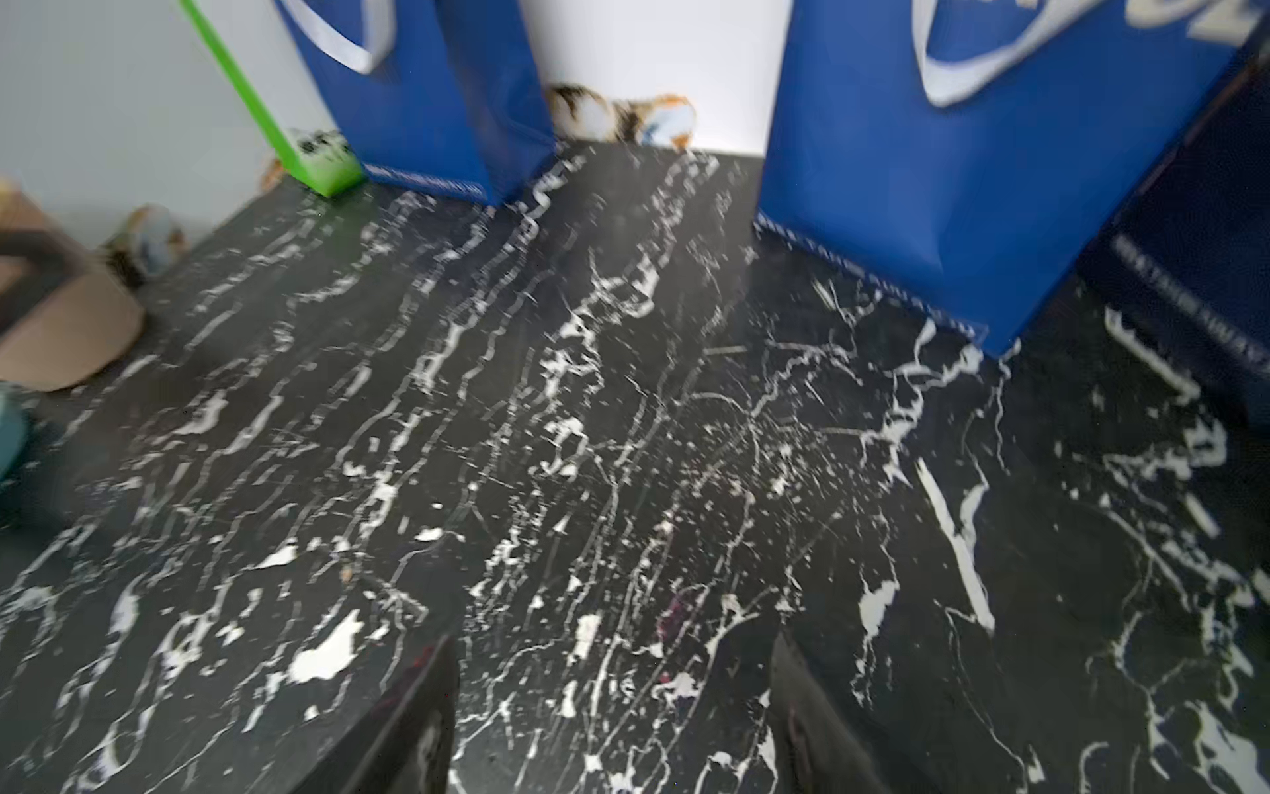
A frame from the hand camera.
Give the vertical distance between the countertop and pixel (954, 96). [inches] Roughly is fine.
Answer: 5
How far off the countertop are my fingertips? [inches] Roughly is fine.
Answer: 5
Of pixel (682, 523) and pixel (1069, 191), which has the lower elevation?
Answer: pixel (682, 523)
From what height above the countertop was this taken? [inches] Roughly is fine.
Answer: 10
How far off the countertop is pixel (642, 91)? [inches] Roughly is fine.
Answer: 1
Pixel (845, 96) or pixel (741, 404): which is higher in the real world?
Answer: pixel (845, 96)
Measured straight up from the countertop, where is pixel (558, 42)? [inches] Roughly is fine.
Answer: 3
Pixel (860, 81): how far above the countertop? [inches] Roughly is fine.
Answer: 4
